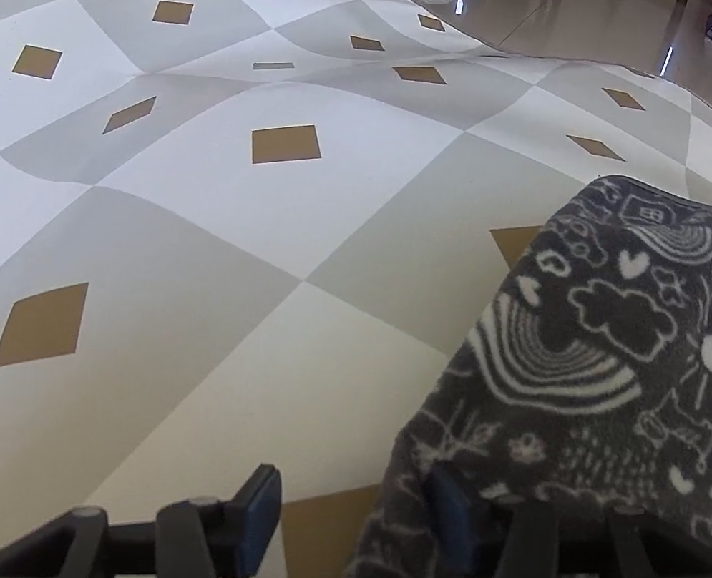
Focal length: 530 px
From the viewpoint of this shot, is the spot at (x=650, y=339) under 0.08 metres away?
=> no
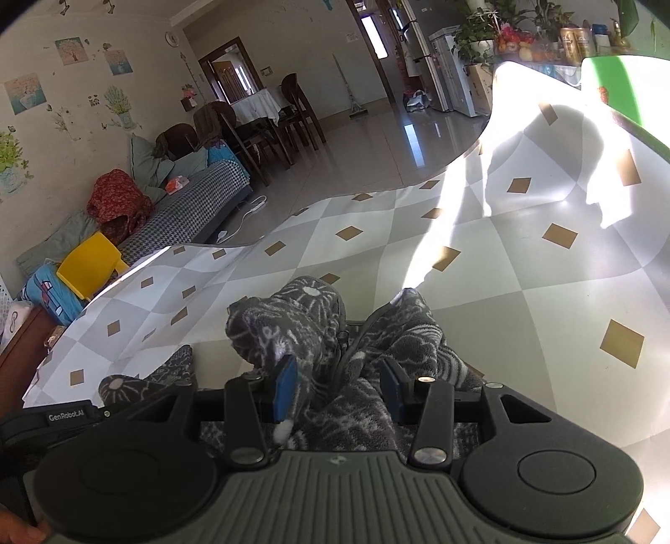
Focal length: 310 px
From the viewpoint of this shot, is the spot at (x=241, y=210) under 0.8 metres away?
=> no
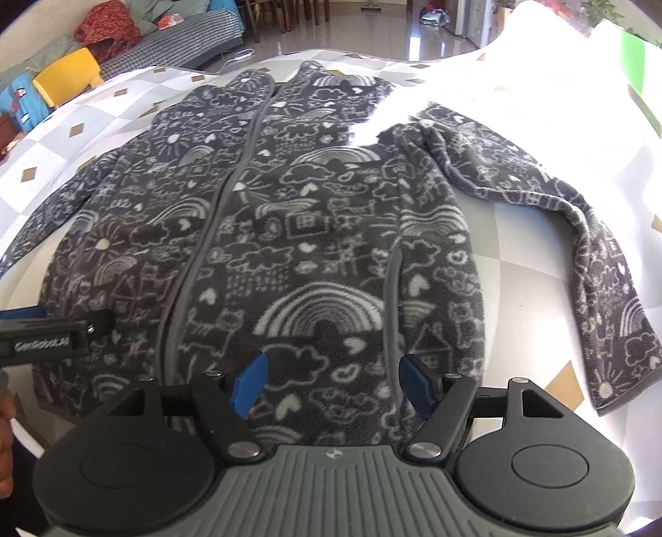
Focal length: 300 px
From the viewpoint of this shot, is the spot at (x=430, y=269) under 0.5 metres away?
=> yes
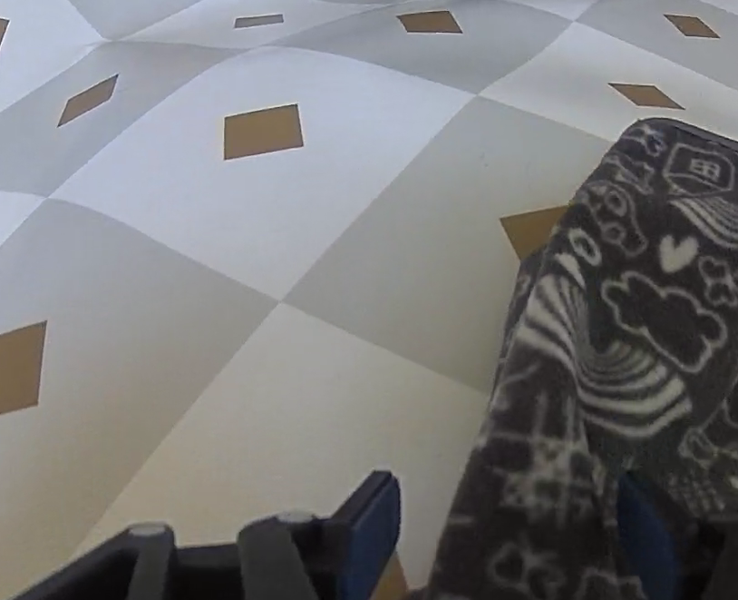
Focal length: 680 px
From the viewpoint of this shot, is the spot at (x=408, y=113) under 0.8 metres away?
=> yes
